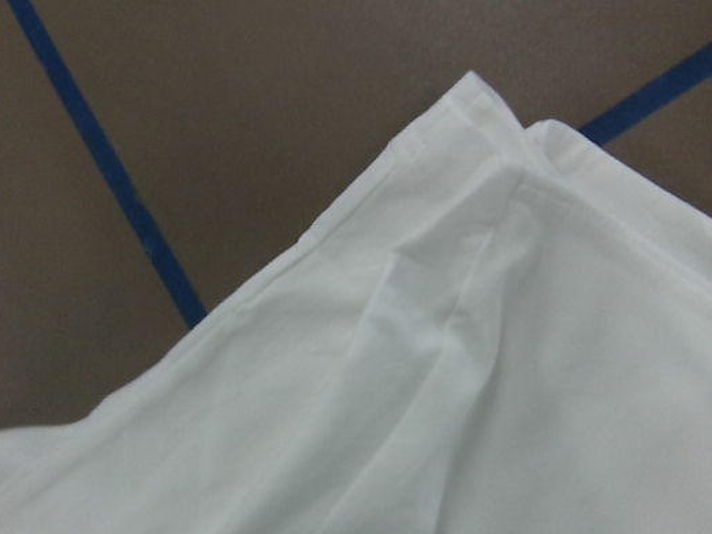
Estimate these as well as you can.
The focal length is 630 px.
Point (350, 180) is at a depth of 9.4 inches.
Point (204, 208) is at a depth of 10.1 inches.
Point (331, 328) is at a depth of 9.0 inches.
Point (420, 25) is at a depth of 9.4 inches.
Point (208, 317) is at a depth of 9.6 inches.
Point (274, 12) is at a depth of 10.1 inches.
